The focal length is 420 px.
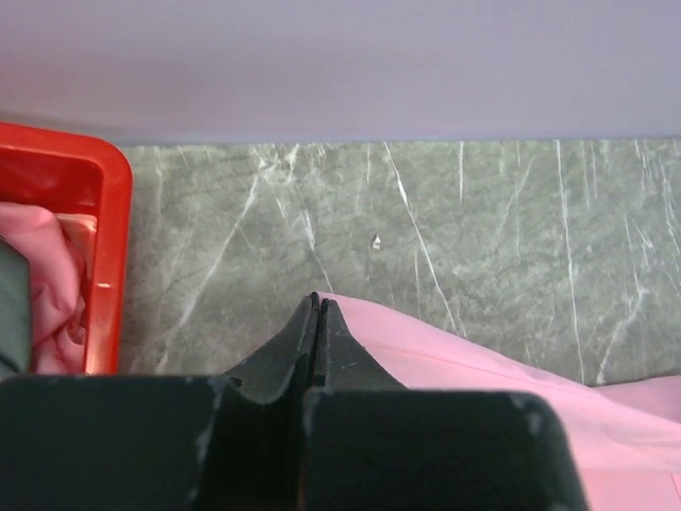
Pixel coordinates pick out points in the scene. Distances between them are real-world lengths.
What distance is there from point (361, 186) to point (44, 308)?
0.790 feet

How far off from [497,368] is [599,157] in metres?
0.321

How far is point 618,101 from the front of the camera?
416 mm

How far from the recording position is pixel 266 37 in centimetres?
21.9

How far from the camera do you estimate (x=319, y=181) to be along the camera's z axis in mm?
342

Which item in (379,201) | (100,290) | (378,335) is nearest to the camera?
(100,290)

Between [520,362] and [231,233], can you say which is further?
[520,362]

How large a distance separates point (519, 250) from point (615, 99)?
6.96 inches

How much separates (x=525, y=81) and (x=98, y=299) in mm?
336

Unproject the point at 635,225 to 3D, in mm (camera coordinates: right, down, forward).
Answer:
(373, -41, 517)

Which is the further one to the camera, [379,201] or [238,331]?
[379,201]

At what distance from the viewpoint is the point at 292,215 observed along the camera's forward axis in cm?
32.6

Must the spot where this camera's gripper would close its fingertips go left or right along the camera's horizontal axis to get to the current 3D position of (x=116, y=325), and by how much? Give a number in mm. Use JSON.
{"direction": "left", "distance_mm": 98}

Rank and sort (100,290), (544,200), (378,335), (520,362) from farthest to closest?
(544,200)
(520,362)
(378,335)
(100,290)

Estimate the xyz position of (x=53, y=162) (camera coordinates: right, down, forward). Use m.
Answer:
(-0.140, -0.047, 0.202)

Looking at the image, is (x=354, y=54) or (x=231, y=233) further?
(x=231, y=233)

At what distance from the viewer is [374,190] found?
36.3 cm

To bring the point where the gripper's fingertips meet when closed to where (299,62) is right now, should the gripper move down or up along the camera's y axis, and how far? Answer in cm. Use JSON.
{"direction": "up", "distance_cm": 13.4}

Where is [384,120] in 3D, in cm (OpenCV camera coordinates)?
(3.9, -11.6, 35.1)

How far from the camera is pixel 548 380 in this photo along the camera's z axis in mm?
398

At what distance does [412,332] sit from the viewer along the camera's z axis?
346mm

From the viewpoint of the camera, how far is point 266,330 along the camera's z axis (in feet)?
0.984

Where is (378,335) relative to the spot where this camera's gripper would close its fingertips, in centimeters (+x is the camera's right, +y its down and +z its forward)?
(3.7, 4.4, 18.3)

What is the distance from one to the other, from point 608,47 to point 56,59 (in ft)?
1.173

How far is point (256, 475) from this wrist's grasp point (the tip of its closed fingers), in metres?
0.096

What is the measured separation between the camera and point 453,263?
0.383 metres

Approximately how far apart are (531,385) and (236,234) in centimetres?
29.8
